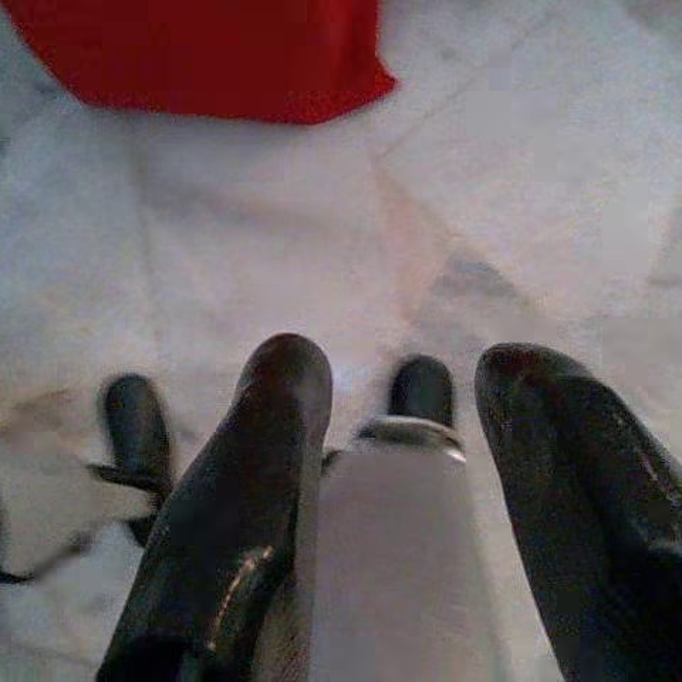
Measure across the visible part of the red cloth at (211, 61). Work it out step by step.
True size ≈ 33.4 cm
Opposite edges: (44, 61), (378, 61)
Apparent size = 378 - 44 = 334 px
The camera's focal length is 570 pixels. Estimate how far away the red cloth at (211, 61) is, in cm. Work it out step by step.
Depth = focal length * true size / apparent size = 570 * 33.4 / 334 = 57.0 cm
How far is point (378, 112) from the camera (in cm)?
62.7
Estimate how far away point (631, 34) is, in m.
0.609
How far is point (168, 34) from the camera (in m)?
0.501
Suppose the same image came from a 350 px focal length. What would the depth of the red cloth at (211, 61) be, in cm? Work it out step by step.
Depth = focal length * true size / apparent size = 350 * 33.4 / 334 = 35.0 cm
